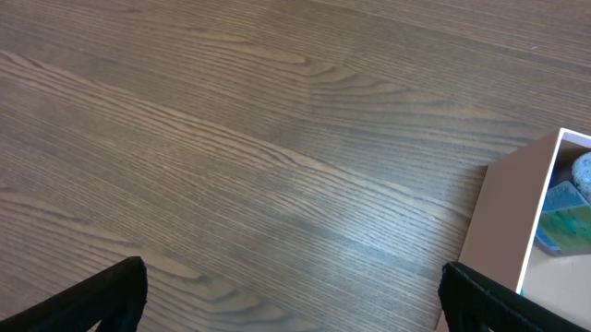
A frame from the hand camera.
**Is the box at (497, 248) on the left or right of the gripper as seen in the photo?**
right

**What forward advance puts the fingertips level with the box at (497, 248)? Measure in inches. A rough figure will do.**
roughly 5 in

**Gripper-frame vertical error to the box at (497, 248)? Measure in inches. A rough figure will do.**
down: 4 in

